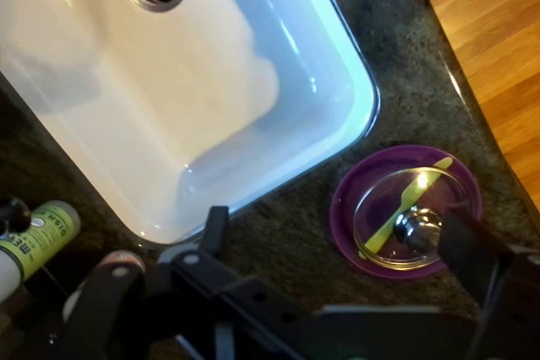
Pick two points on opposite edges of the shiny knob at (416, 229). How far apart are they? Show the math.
True size ≈ 5.3 cm
Edge pixels: (412, 250), (421, 208)
Size in pixels = √((421 − 412)² + (250 − 208)²) = 43 px
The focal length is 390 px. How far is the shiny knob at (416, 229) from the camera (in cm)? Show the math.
Distance = focal length × true size / size in pixels = 390 × 5.3 / 43 = 48.1 cm
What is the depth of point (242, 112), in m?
0.729
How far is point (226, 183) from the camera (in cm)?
65.4
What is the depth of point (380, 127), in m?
0.490
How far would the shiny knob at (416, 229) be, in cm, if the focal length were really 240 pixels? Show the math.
Distance = focal length × true size / size in pixels = 240 × 5.3 / 43 = 29.6 cm
